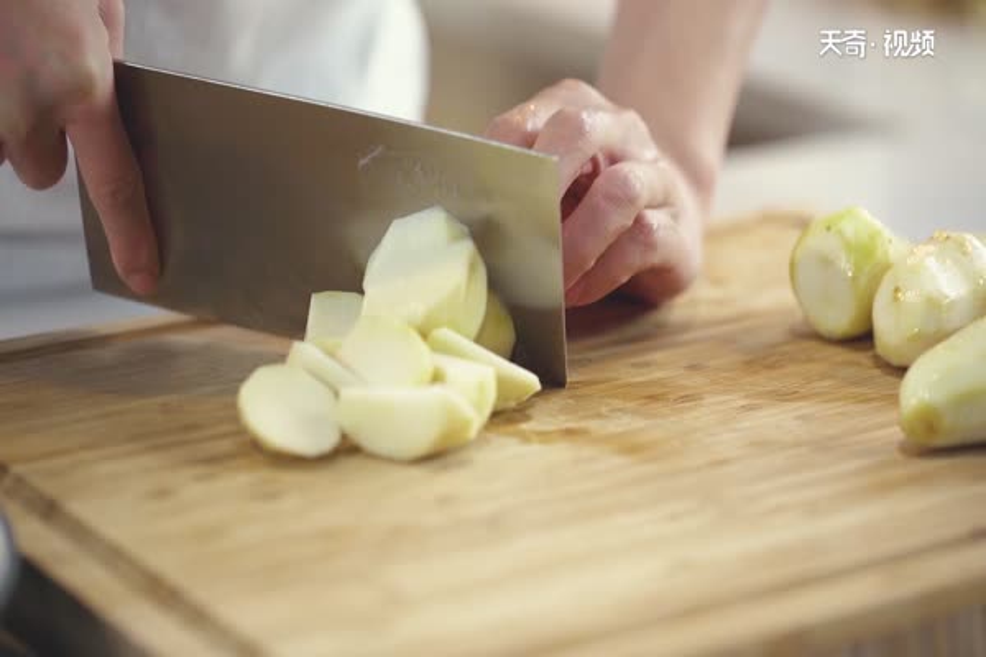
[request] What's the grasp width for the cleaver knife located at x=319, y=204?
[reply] around 0.084m
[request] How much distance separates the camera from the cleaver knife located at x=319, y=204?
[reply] around 0.842m
